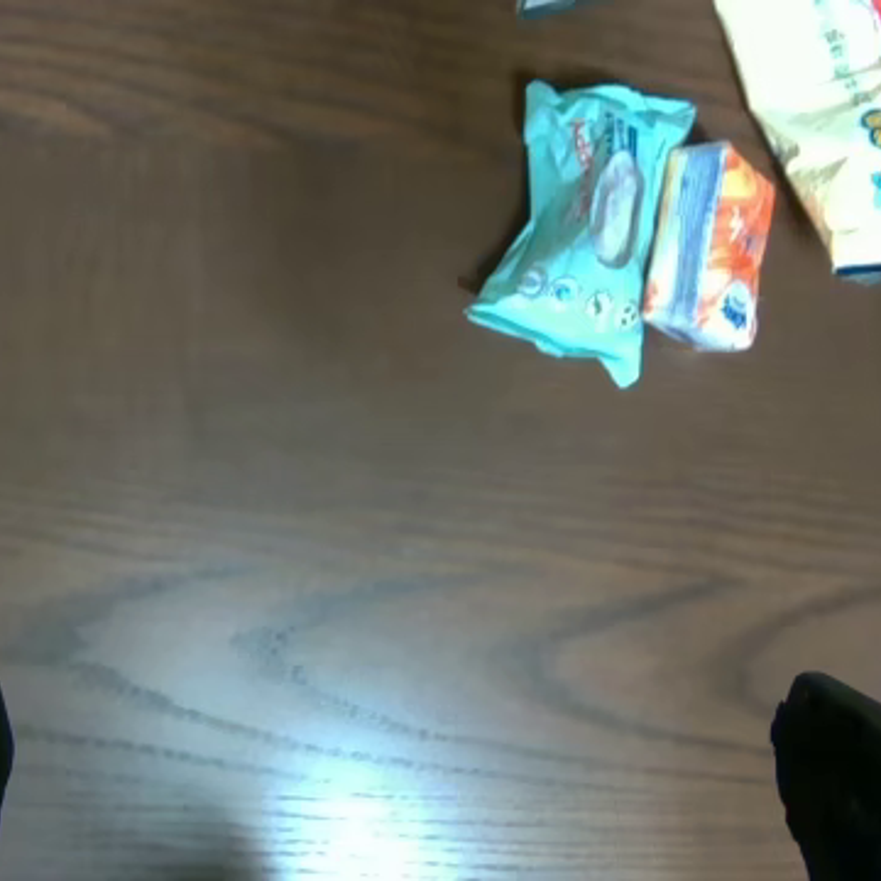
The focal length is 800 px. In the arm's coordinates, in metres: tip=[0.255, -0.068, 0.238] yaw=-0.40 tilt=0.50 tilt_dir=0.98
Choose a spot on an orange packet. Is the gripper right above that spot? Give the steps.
Orange packet: pixel (718, 197)
Where the gripper would land: (323, 542)
Gap right in the image: about 0.149 m
Gap up in the image: about 0.138 m
Image right, in the arm's axes = (cos(yaw), sin(yaw)) = (cos(-0.40), sin(-0.40)) = (0.921, -0.389)
Image up, in the arm's axes = (-sin(yaw), cos(yaw)) = (0.389, 0.921)
Move = gap right * image right + gap up * image up = 0.149 * (0.921, -0.389) + 0.138 * (0.389, 0.921) = (0.191, 0.069) m
Target = tip + move = (0.255, -0.068) + (0.191, 0.069) = (0.446, 0.001) m
Length of the move = sqrt(0.191^2 + 0.069^2) = 0.203 m
Lined up (within 0.02 m)? 0.203 >= 0.02, so no
